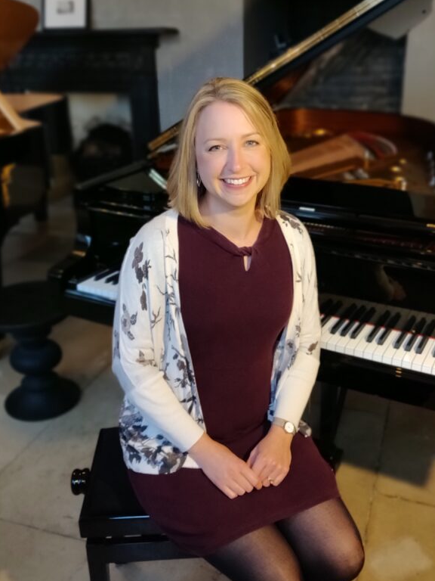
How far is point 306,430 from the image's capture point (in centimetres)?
145

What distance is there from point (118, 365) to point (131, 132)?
11.6ft

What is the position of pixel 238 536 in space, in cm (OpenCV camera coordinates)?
(4, 48, 121)

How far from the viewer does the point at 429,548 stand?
178 centimetres

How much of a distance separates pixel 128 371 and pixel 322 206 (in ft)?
2.59

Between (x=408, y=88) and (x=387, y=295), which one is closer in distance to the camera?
(x=387, y=295)

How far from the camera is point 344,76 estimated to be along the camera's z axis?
4801 millimetres

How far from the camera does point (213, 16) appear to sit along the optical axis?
2.59 m

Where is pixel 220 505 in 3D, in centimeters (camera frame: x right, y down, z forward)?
(1, 43, 124)

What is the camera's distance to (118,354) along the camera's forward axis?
4.37 ft

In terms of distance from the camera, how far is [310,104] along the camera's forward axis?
5.01m

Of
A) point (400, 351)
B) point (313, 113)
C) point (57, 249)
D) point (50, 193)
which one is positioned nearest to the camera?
point (400, 351)

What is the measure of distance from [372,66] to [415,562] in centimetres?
395

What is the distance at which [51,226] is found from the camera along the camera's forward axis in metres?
4.42

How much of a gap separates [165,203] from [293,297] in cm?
72

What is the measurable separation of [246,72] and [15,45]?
1.46 m

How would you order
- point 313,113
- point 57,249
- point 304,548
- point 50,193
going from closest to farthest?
point 304,548 → point 313,113 → point 57,249 → point 50,193

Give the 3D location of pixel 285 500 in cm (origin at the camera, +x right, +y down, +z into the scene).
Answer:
(14, 43, 127)

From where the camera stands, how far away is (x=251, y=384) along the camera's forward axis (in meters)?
1.35

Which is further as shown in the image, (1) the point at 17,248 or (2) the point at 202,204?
(1) the point at 17,248

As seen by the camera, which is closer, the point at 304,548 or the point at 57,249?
the point at 304,548

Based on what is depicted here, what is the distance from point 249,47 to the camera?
2.41 meters

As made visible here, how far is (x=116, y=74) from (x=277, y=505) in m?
3.66
